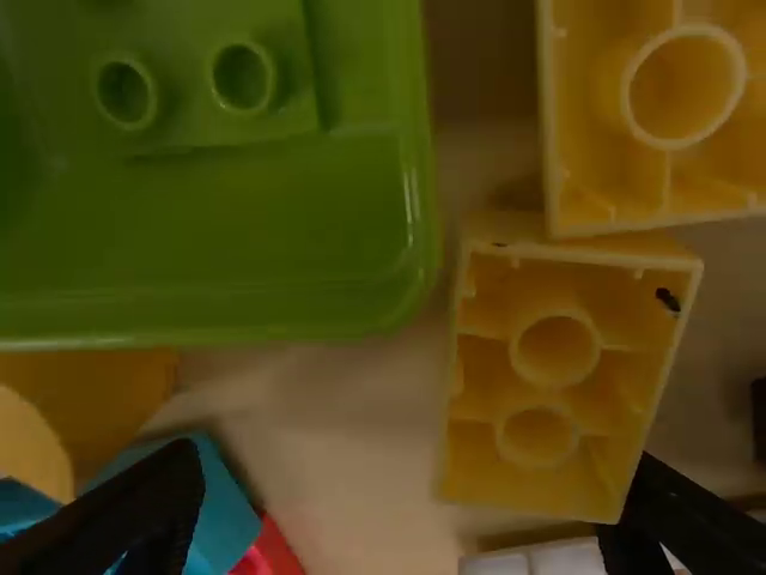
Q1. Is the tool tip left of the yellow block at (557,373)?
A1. Yes

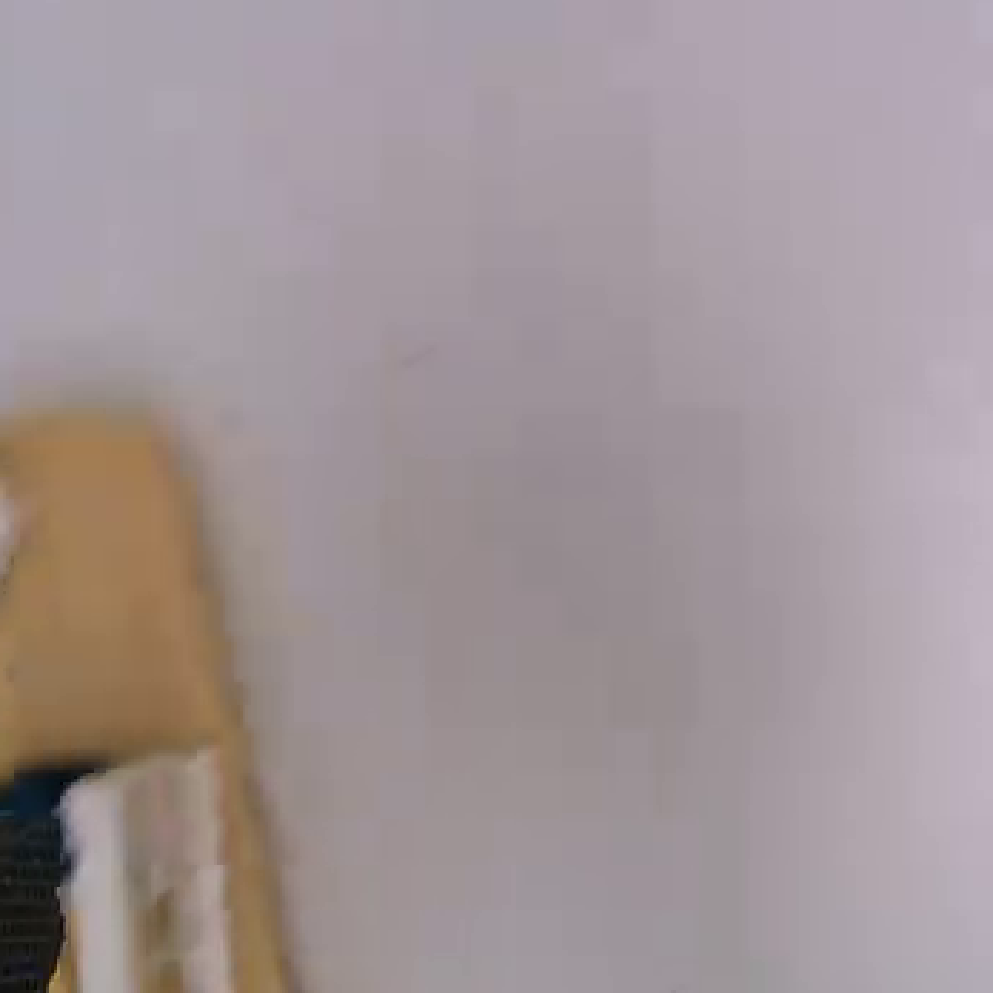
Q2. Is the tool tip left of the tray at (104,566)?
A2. No

